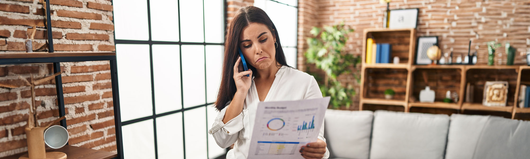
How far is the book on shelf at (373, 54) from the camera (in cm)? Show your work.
Edges: (374, 43), (373, 63)
Physical size ≈ 26.8 cm
Size in pixels = √((374 − 373)² + (63 − 43)²) = 20 px
Focal length ≈ 290 px
Depth = focal length × physical size ÷ size in pixels = 290 × 26.8 ÷ 20 = 388.6 cm
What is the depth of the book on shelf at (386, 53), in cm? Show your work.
Edges: (386, 43), (386, 63)
Physical size ≈ 26.0 cm
Size in pixels = 63 − 43 = 20 px
Depth = focal length × physical size ÷ size in pixels = 290 × 26.0 ÷ 20 = 377.0 cm
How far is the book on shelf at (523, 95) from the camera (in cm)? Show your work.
Edges: (524, 84), (523, 107)
Physical size ≈ 24.4 cm
Size in pixels = √((524 − 523)² + (107 − 84)²) = 23 px
Depth = focal length × physical size ÷ size in pixels = 290 × 24.4 ÷ 23 = 307.7 cm
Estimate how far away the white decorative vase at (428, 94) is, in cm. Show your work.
Edges: (427, 85), (427, 102)
Physical size ≈ 21.4 cm
Size in pixels = 102 − 85 = 17 px
Depth = focal length × physical size ÷ size in pixels = 290 × 21.4 ÷ 17 = 365.1 cm
